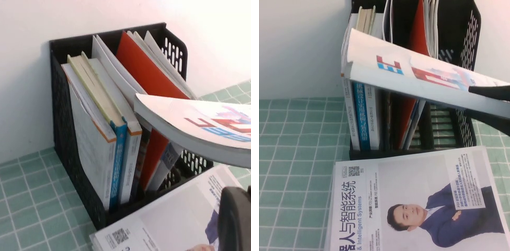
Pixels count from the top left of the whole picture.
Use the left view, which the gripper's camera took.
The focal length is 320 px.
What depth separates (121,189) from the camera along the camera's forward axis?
0.55 meters

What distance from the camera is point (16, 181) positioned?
0.69 meters

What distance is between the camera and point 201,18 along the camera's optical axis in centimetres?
71.7

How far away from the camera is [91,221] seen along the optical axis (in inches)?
25.20

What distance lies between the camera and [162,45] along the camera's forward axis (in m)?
0.65

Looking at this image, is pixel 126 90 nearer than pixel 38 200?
Yes

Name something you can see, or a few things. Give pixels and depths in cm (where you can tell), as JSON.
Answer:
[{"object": "table", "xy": [3, 209], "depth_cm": 64.3}, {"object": "book", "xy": [228, 126]}]

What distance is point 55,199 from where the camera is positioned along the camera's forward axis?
669mm

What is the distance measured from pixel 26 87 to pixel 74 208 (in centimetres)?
26.3

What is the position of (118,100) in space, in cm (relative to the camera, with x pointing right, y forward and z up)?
(-1.1, 47.8, 3.8)

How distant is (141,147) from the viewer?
0.51 meters

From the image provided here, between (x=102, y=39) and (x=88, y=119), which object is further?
(x=102, y=39)

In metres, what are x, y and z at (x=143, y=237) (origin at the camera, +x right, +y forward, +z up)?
(0.030, 0.523, -0.184)

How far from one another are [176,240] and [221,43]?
521 mm

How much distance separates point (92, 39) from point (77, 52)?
0.04 m

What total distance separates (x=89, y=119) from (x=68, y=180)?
28.4 centimetres

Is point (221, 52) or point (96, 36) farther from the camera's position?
point (221, 52)

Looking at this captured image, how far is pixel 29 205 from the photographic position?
655 millimetres
